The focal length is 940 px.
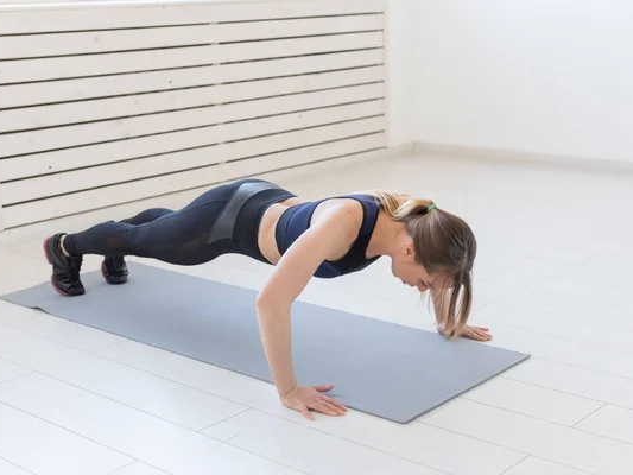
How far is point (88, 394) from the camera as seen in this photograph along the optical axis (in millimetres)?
2625

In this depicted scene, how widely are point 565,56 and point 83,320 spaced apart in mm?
3770

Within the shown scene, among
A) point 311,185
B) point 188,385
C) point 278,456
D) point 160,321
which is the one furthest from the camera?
point 311,185

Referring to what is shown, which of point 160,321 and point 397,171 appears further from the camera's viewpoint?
point 397,171

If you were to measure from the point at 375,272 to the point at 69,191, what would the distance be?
1655 mm

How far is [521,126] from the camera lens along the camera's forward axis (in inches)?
240

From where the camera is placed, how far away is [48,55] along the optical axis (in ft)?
14.2

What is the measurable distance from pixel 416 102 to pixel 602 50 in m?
1.38

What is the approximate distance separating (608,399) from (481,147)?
12.8 feet

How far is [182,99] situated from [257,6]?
765 mm

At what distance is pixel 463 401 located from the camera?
2.53 meters

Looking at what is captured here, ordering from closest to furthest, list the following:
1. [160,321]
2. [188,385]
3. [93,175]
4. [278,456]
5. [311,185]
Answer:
1. [278,456]
2. [188,385]
3. [160,321]
4. [93,175]
5. [311,185]

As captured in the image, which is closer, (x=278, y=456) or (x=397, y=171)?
(x=278, y=456)

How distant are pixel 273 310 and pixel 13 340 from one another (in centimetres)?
114

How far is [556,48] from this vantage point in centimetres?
583

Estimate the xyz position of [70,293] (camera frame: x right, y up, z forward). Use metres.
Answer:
(-0.91, -0.21, 3.44)

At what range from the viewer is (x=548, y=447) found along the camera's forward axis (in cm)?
225

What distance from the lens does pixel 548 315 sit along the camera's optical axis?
3.20m

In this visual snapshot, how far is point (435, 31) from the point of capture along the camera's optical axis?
20.9 feet

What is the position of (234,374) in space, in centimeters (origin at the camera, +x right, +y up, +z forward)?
(-24, -40, 274)

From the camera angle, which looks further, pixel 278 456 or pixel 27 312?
pixel 27 312

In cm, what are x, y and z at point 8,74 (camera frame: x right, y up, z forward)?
(-139, 74, 420)

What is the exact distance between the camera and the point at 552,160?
597cm
